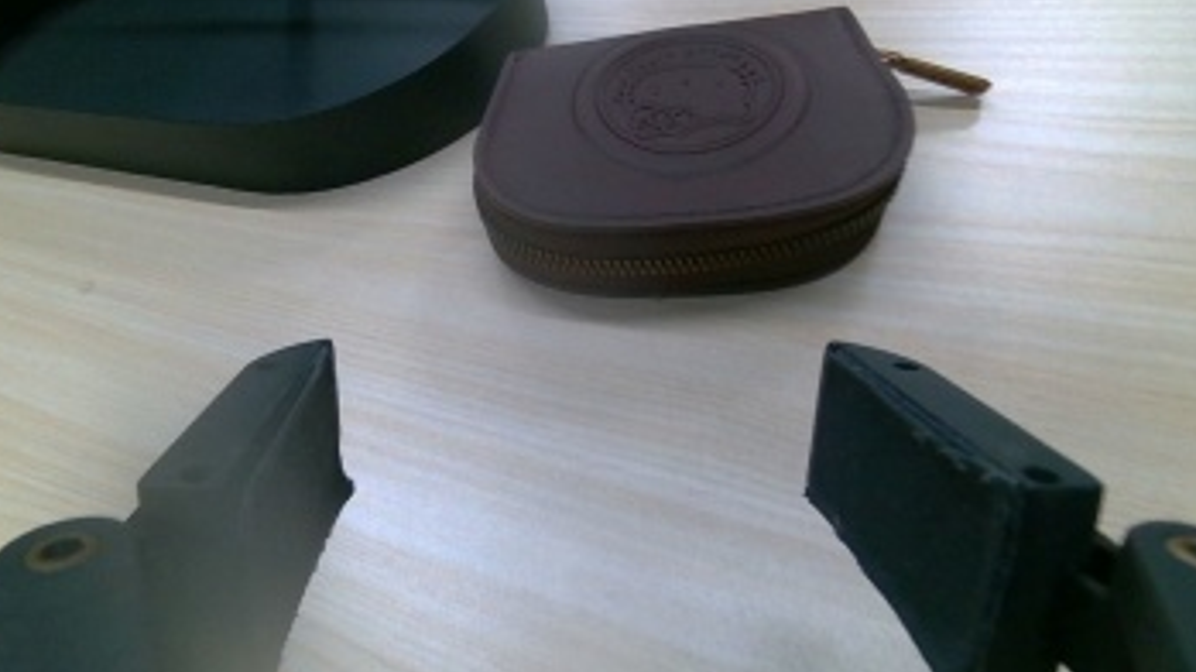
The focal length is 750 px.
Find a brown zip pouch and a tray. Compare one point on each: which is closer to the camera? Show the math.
Brown zip pouch: at (693, 149), depth ~ 18.1 cm
Tray: at (241, 60), depth ~ 30.9 cm
Comparison: 18.1 < 30.9
Answer: brown zip pouch
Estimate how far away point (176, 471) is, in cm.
7.0
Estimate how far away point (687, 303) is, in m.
0.19
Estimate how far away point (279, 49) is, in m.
0.31
